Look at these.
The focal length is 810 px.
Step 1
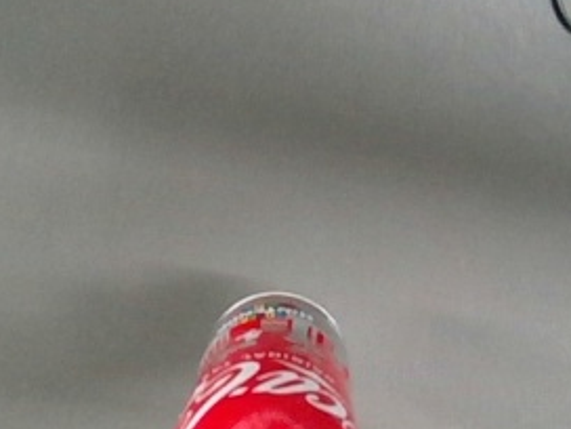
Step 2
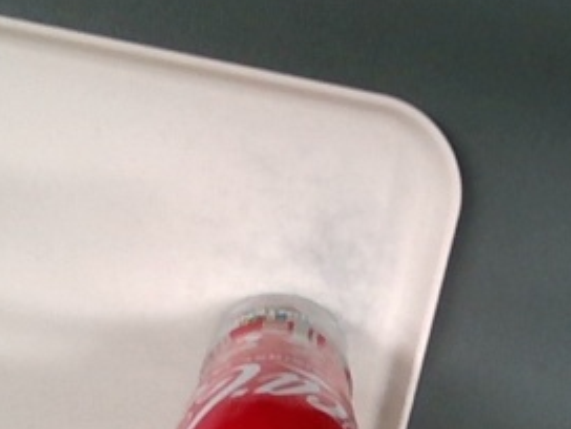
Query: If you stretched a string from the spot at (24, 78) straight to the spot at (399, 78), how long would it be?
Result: around 5.3 inches
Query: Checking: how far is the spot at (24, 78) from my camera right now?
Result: around 11.5 inches
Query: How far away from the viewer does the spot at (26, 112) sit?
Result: around 11.6 inches
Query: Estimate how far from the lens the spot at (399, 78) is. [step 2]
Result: around 11.4 inches
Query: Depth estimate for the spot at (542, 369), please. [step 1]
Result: around 16.2 inches
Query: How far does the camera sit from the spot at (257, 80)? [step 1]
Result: around 15.6 inches
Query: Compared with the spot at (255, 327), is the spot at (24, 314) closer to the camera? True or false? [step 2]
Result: false
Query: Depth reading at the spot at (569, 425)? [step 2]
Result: around 11.8 inches
